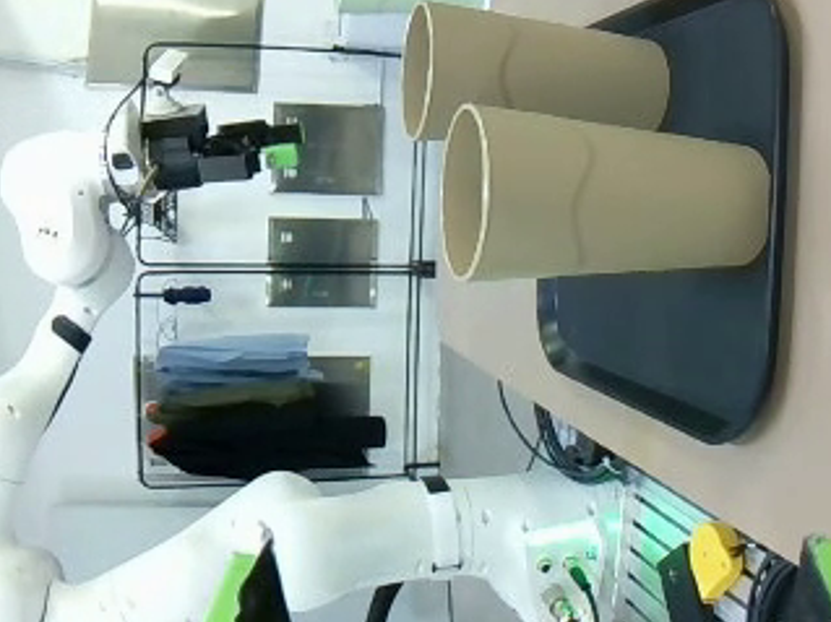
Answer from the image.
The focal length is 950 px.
- the tan cups width estimate: 7.3 cm
- point-to-point distance the tan cups at (592, 204)–the tray at (660, 337): 18.5 cm
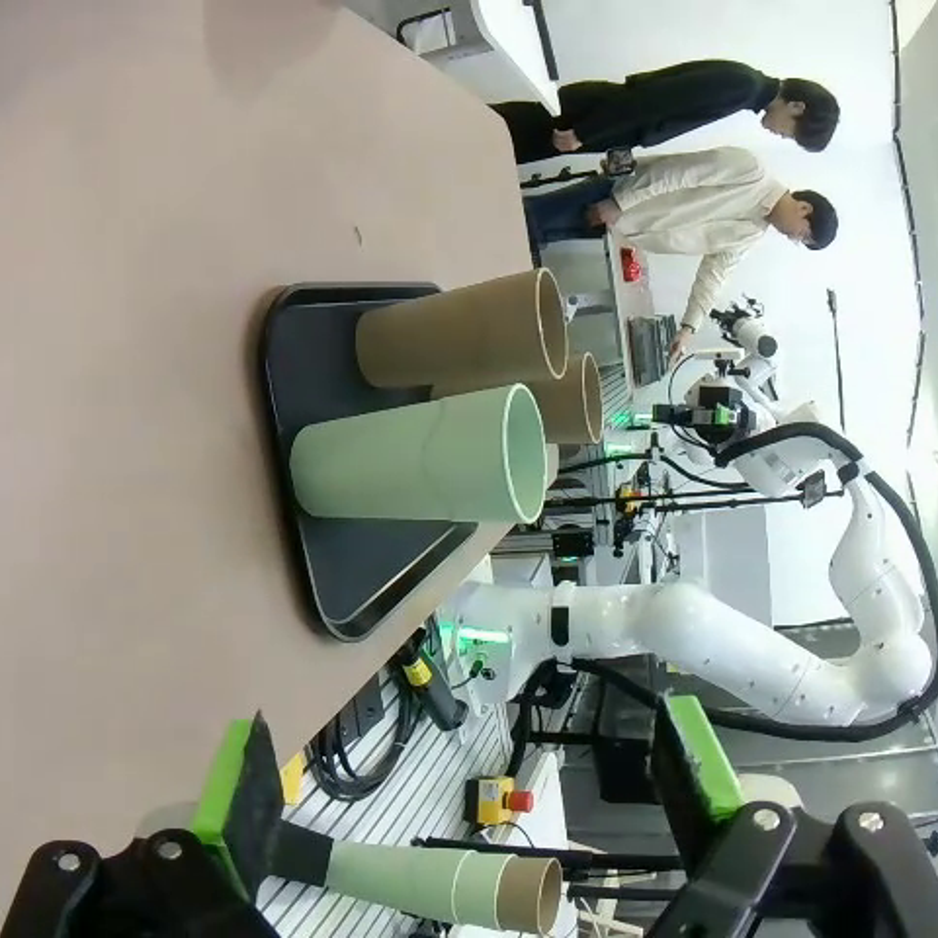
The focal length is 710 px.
- the mint cup at (425, 454) width estimate: 7.3 cm
- point-to-point distance the tan cup at (462, 327)–the mint cup at (425, 454): 13.8 cm
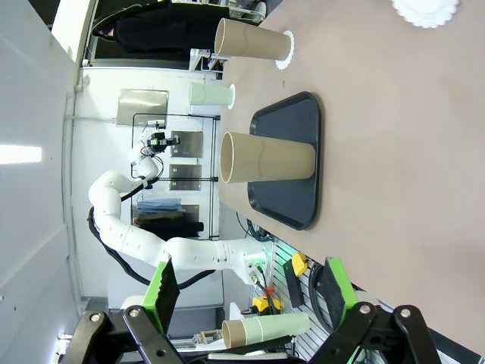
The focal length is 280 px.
- the tray cup width estimate: 7.2 cm
